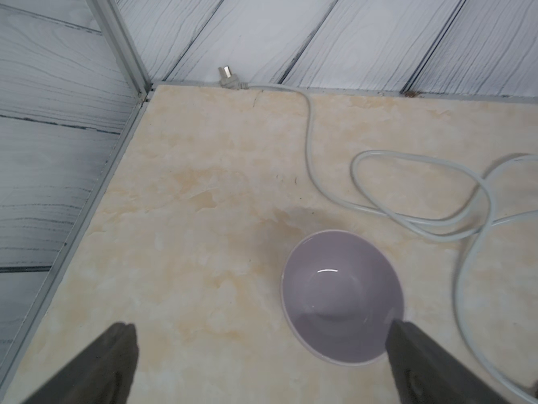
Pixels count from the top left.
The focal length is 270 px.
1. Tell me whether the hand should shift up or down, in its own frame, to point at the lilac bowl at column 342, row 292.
down
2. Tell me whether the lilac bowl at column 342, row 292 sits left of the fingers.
nope
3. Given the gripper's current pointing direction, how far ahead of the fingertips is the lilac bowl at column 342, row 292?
around 0.143 m
